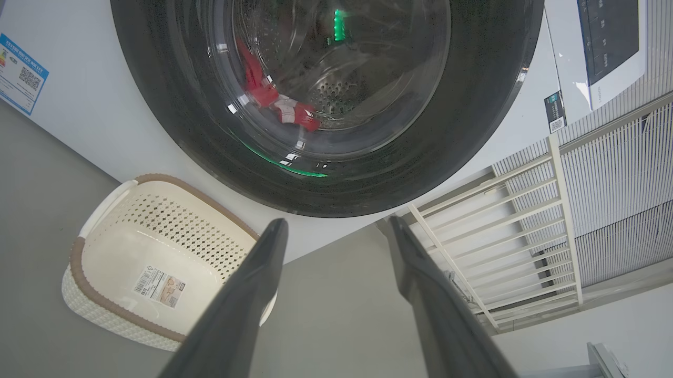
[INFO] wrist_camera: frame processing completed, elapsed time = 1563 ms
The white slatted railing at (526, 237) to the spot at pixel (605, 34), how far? 179.7 cm or so.
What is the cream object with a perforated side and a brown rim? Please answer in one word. Basket
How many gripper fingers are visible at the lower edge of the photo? Two gripper fingers
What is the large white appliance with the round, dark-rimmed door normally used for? Washing clothes
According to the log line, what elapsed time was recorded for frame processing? The recorded elapsed time was 1563 ms.
